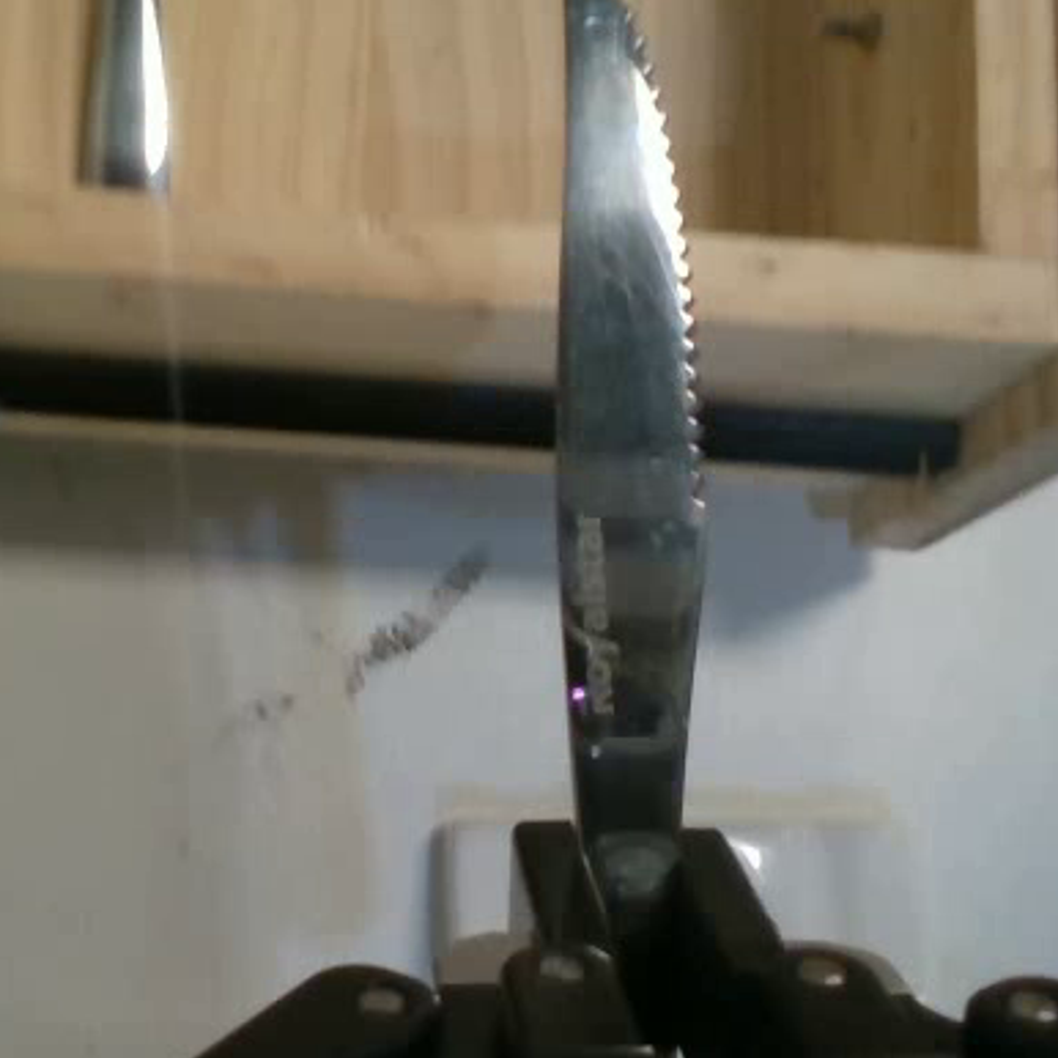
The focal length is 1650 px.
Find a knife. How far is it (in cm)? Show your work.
Position in the image: (629, 431)
Opposite edges: (558, 458), (698, 453)
Size in pixels = √((698 - 558)² + (458 - 453)²) = 140 px
Actual size ≈ 1.4 cm
Depth = focal length · actual size / size in pixels = 1650 · 1.4 / 140 = 16.5 cm
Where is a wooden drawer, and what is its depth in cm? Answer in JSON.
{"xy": [927, 239], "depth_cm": 30.6}
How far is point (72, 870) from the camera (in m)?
0.371
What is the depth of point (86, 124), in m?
0.369
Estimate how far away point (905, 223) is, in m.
0.315
